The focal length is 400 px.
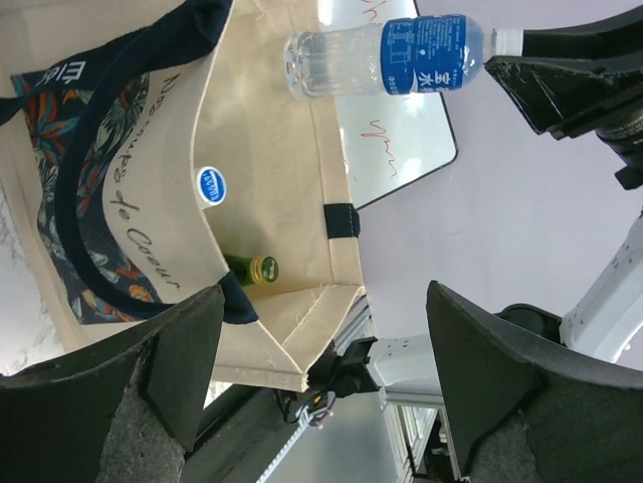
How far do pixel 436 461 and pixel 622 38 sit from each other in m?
1.60

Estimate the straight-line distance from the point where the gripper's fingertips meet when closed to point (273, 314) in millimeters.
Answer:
210

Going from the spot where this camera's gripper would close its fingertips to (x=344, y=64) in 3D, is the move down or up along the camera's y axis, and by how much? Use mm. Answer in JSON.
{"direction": "up", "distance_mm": 178}

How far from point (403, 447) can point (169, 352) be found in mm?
1149

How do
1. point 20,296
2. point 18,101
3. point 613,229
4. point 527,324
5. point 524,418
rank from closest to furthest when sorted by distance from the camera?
point 524,418
point 18,101
point 20,296
point 527,324
point 613,229

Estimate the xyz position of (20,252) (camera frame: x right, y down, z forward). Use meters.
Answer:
(-0.281, 0.008, 0.356)

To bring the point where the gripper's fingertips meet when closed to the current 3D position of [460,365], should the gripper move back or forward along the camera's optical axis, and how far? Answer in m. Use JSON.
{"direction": "back", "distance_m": 0.039}

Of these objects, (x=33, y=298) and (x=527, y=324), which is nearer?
(x=33, y=298)

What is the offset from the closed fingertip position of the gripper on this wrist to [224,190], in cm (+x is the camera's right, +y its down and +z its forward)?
(-7.6, -5.8, 15.0)

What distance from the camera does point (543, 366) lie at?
0.235 ft

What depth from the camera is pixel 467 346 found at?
0.342ft

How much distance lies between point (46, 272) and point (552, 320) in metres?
0.59

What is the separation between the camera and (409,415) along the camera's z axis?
1.15m

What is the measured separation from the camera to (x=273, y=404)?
63.4 cm

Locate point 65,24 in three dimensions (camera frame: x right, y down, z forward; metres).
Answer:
(-0.181, -0.151, 0.270)

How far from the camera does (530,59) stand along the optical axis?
319 millimetres

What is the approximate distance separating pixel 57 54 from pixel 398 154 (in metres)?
0.60

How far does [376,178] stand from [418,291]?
0.30 metres

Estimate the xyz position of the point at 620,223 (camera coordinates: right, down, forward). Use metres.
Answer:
(0.537, -0.035, 0.713)

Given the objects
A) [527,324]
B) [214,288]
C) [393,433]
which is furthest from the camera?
[393,433]

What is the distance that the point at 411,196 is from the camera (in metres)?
0.86

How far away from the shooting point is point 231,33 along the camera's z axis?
0.35 metres

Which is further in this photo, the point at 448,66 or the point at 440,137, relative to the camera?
the point at 440,137

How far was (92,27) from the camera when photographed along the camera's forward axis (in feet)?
0.87

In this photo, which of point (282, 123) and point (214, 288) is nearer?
point (214, 288)

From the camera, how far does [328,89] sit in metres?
0.36

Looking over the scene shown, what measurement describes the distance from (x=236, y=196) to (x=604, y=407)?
39.5 cm
